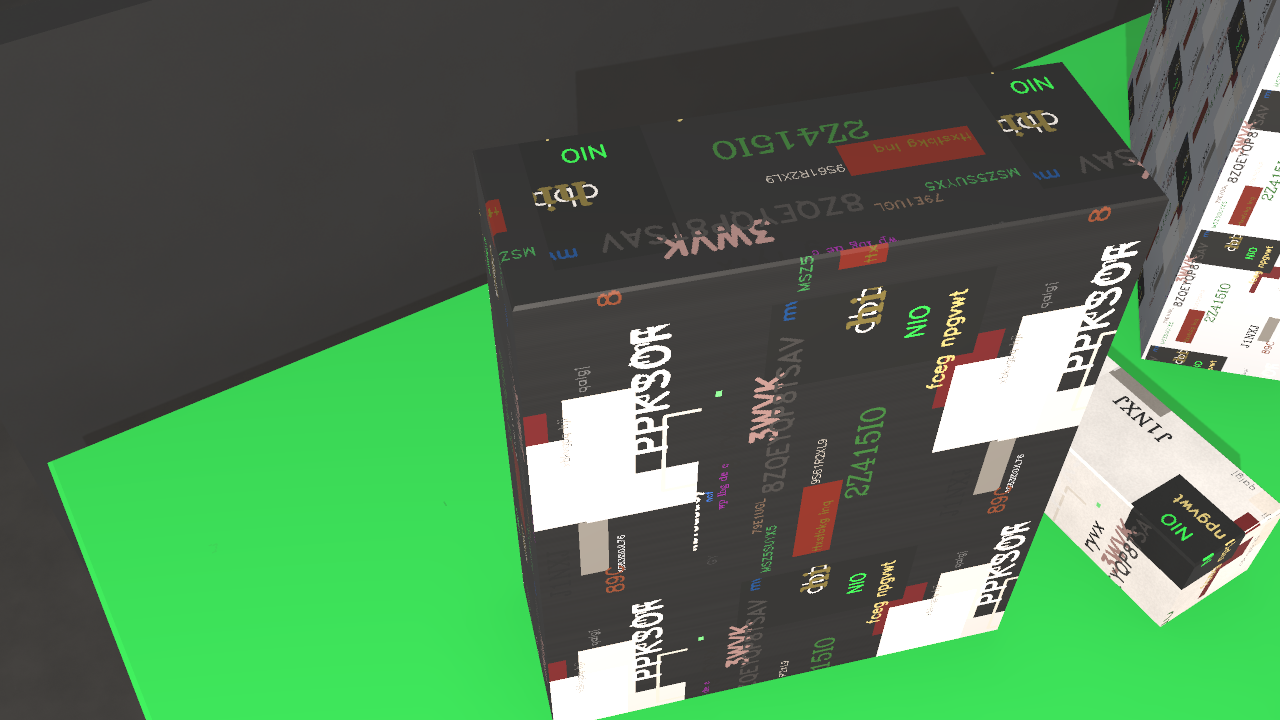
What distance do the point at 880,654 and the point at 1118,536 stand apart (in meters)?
0.10

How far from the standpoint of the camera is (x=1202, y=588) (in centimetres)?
46.4

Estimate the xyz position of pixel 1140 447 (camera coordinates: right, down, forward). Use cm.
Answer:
(18.1, 3.2, 47.2)

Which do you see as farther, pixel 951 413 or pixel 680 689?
pixel 680 689

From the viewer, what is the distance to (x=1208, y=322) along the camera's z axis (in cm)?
53.1

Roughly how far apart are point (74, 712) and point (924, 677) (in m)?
1.02

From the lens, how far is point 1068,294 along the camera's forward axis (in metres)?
0.33

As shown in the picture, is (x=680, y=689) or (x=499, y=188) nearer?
(x=499, y=188)

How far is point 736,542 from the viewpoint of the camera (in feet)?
1.25

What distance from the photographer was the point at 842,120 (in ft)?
1.10

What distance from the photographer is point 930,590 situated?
43.3 centimetres

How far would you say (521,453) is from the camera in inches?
13.74

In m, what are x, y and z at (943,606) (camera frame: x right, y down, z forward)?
(0.103, 0.084, 0.443)

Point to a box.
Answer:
[798, 371]

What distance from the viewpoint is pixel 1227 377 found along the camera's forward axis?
1.798 ft

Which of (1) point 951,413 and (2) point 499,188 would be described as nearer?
(2) point 499,188

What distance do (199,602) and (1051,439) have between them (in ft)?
0.99

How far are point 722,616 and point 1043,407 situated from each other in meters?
0.12
